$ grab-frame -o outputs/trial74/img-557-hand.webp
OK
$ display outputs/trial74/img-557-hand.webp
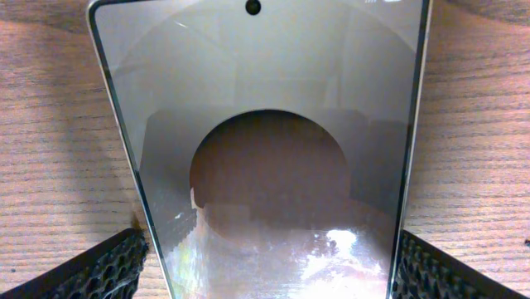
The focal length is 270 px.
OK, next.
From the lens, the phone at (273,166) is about 8.3 centimeters away.
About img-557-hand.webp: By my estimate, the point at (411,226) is 9.3 centimeters from the camera.
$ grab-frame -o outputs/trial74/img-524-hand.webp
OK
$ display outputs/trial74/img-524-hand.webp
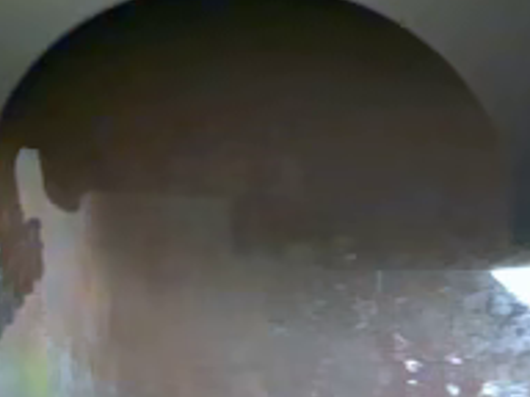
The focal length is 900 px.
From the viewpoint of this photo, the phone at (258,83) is 7.2 centimeters away.
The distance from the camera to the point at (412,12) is 6.8 centimeters.
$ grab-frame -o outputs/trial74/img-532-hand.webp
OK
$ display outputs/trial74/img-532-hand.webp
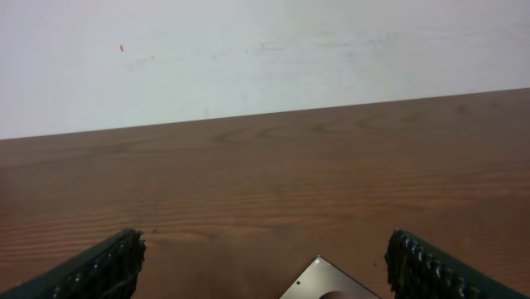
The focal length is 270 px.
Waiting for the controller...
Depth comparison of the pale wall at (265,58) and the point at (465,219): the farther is the pale wall at (265,58).
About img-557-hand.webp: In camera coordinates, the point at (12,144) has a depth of 8.2 centimeters.
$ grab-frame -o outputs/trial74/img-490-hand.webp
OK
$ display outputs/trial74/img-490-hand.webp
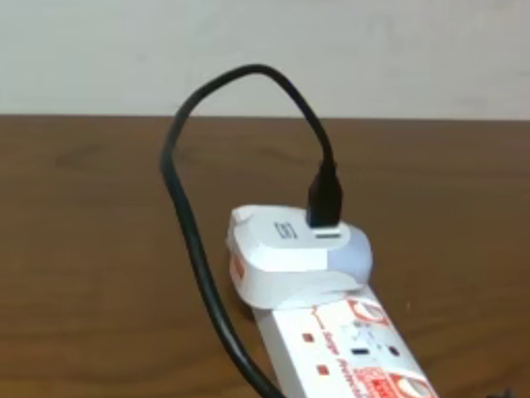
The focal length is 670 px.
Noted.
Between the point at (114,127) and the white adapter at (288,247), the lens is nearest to the white adapter at (288,247).
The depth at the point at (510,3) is 66.2 centimeters.
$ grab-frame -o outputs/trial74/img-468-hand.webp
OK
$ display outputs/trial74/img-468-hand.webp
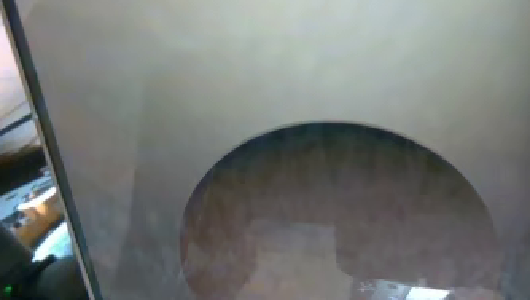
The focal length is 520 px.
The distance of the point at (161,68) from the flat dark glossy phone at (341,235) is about 3.4 centimeters.
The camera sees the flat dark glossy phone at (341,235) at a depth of 7.6 centimeters.
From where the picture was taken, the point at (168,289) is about 8.5 centimeters away.
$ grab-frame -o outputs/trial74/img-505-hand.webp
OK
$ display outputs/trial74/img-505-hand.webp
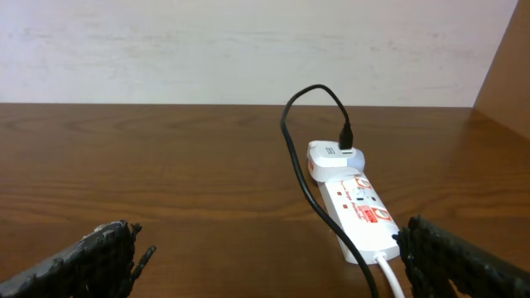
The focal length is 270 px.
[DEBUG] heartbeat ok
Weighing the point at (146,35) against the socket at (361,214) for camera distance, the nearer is the socket at (361,214).
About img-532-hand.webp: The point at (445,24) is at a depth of 59.0 centimeters.
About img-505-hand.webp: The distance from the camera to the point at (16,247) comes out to 28.0 centimeters.
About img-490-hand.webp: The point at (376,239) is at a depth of 47.8 centimeters.
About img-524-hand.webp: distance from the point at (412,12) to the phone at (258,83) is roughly 1.4 centimeters
